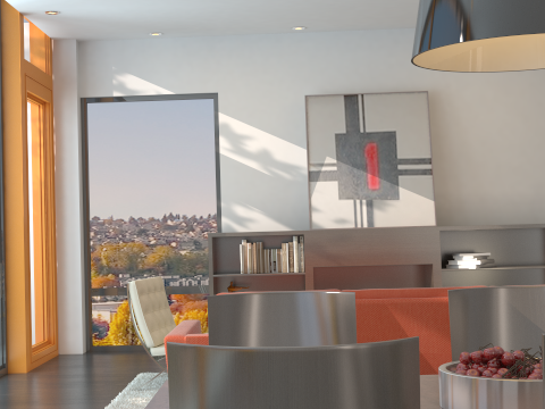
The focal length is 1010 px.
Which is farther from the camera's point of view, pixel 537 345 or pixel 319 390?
pixel 537 345

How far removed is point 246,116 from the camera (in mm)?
10106

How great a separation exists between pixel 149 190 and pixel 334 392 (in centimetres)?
852

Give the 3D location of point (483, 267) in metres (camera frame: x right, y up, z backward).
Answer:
(1.94, -0.58, -9.43)

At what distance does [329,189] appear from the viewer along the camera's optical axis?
9780 mm

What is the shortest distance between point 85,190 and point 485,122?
4.06m

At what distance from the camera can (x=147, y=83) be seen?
33.2 ft

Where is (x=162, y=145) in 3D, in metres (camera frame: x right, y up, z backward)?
(-1.12, 0.59, -10.19)

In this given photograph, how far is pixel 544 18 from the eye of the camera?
2.33 metres

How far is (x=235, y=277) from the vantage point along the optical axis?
992 centimetres

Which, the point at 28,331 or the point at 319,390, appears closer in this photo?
the point at 319,390

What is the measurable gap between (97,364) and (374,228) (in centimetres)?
283

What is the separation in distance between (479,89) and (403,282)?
2.16 metres

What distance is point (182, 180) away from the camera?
10175 millimetres

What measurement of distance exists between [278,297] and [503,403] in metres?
1.10

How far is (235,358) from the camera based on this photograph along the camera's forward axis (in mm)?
1786

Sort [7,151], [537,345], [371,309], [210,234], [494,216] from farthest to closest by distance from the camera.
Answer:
[494,216], [210,234], [7,151], [371,309], [537,345]

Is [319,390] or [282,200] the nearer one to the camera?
[319,390]

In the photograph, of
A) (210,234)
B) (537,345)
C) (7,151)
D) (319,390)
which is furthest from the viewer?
(210,234)

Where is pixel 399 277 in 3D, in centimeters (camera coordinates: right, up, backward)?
(117, -68, -939)

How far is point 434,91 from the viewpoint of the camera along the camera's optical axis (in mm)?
10100

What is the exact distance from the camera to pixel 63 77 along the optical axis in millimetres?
10007

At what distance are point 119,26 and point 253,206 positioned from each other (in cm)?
220
